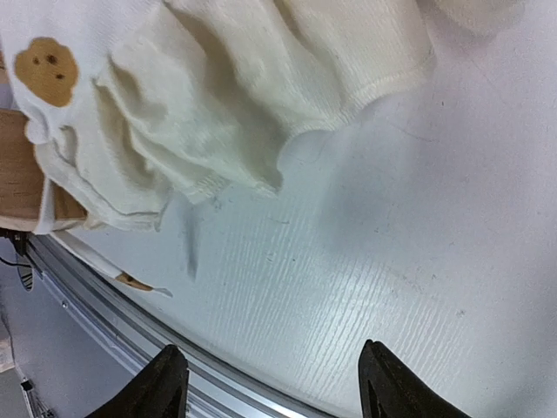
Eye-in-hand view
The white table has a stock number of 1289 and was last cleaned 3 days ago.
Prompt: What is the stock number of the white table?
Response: 1289

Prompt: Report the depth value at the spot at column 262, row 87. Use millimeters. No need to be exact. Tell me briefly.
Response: Around 123 mm.

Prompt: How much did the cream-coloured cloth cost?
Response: Can't tell from the photo

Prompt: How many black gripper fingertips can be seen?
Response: There are two black gripper fingertips.

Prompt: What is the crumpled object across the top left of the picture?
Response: A cream-coloured piece of fabric

